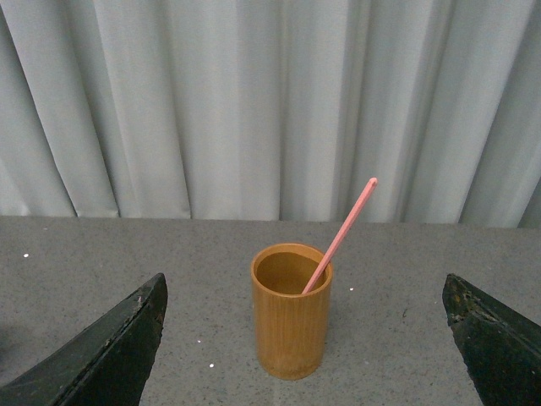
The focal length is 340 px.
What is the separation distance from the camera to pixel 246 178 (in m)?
0.60

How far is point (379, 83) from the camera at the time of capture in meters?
0.56

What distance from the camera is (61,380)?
0.200 ft

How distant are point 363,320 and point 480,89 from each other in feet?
1.36

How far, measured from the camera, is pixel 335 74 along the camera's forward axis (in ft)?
1.71

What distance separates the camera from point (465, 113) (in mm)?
567

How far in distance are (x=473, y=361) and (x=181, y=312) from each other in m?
0.42

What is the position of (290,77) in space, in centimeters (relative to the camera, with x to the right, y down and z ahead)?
(3.2, -21.5, 55.7)

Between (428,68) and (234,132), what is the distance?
0.33m

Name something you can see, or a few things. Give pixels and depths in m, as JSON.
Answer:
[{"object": "holder", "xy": [292, 310], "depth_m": 0.315}]

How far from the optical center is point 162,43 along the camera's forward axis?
1.657ft

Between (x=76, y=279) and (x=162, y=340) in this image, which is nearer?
(x=162, y=340)

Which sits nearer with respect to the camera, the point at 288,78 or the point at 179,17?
the point at 179,17

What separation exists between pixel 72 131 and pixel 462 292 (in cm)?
61.3

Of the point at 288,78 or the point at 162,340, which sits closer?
the point at 162,340

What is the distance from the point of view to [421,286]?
19.60 inches

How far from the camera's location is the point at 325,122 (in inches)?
22.18

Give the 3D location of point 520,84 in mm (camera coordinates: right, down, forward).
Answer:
(410, -202, 549)
